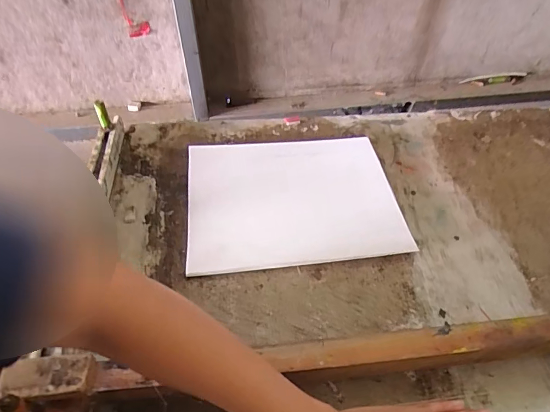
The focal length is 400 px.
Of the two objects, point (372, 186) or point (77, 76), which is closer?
point (372, 186)

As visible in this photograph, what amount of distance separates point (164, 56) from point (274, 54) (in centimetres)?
25.5

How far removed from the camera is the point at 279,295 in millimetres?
458

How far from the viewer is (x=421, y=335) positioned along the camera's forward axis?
0.37 m

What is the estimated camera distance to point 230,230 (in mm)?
500

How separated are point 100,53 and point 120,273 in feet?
2.71

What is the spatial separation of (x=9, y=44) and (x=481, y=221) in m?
1.01

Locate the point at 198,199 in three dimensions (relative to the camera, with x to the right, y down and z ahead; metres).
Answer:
(-0.100, -0.009, 0.531)

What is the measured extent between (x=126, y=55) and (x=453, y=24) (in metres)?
0.79

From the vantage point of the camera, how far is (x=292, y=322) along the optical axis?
1.426 feet

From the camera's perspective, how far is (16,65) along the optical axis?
0.94 meters

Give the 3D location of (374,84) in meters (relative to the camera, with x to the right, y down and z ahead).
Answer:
(0.267, -0.328, 1.067)

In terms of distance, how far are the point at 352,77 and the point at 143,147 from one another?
2.067ft

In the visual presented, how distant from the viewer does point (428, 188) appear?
563 millimetres

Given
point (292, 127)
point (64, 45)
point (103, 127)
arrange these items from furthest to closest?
point (64, 45)
point (292, 127)
point (103, 127)

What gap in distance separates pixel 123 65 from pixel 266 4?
0.36m

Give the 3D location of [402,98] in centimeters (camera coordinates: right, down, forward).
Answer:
(33.2, -28.1, 103.2)

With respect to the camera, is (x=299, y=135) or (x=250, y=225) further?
(x=299, y=135)

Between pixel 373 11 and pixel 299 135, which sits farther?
pixel 373 11

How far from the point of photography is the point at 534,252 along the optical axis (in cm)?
48.6

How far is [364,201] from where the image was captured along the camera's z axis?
0.53 m

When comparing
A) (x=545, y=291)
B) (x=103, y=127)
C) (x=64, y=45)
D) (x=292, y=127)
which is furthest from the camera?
(x=64, y=45)

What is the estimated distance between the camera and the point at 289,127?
2.149 feet
